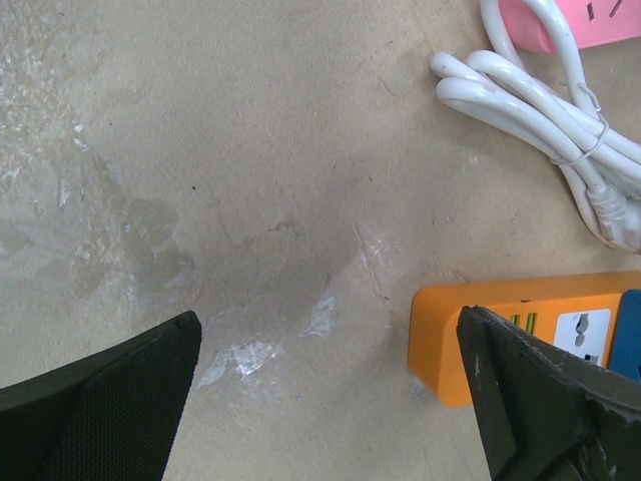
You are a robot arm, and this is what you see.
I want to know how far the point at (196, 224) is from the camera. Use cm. 17.9
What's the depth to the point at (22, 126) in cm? 15.9
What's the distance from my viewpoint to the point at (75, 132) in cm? 16.3
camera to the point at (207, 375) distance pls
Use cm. 19.3
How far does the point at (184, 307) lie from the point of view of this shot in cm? 18.5
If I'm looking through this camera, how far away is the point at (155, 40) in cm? 16.3
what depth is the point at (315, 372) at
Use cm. 20.5
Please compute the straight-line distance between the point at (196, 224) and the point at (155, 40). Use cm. 7.0
